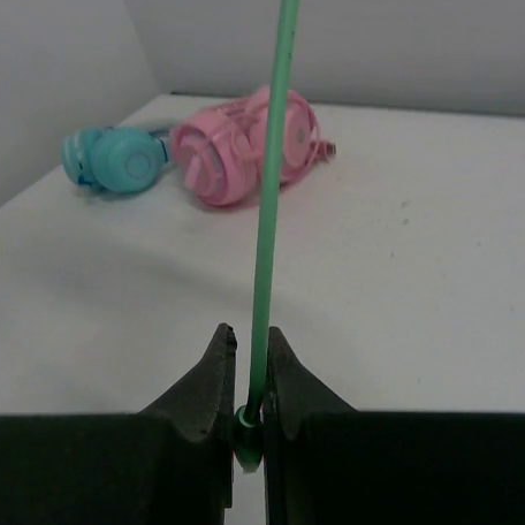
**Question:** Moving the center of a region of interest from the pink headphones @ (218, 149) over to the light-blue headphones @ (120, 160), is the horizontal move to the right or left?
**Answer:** Left

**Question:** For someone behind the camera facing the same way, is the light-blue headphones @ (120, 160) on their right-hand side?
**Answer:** No

